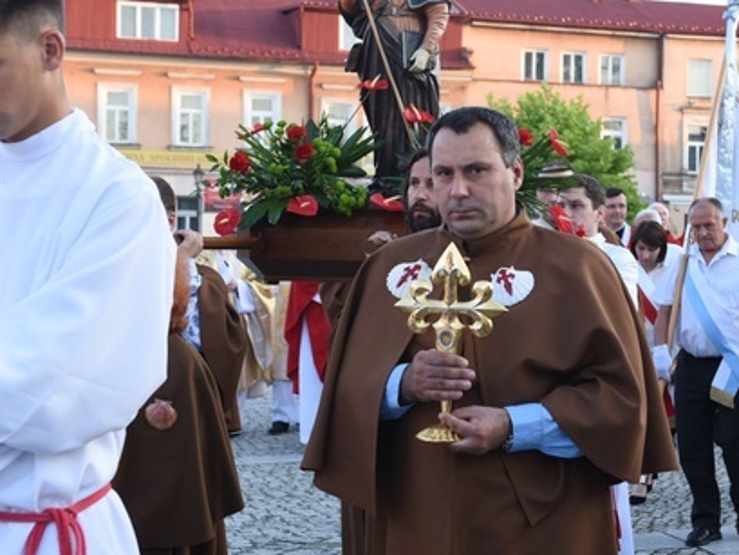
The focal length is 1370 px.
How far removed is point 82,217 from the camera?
2.59 meters

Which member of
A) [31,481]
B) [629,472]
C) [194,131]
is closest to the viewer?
[31,481]

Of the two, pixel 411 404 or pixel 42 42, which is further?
pixel 411 404

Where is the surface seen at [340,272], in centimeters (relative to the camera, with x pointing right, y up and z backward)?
(-13, 2, -625)

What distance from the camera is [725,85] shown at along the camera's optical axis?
1060 centimetres

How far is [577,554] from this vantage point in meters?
3.82

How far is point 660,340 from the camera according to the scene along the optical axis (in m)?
9.28

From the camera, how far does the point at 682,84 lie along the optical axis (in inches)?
1971

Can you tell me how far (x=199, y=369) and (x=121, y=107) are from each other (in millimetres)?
40848

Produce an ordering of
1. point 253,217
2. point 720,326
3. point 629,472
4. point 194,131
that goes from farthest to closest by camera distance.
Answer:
point 194,131 > point 720,326 > point 253,217 > point 629,472

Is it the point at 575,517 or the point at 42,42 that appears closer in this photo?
the point at 42,42

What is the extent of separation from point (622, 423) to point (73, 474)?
5.59 ft

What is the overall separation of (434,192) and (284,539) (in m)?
4.90

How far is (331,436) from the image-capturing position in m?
4.09

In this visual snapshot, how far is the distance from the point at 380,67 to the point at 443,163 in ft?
10.3

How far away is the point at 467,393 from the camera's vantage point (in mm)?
3862

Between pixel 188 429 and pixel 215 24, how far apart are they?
140 feet

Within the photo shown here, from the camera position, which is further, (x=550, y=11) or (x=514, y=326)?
(x=550, y=11)

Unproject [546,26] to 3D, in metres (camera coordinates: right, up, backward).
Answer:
(6.29, 8.93, -48.48)

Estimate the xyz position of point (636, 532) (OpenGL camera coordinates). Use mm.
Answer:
(1703, -1624, -8646)

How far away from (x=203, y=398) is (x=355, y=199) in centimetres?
163

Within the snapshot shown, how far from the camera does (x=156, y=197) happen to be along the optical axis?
2.70 metres

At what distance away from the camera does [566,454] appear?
3.76 m
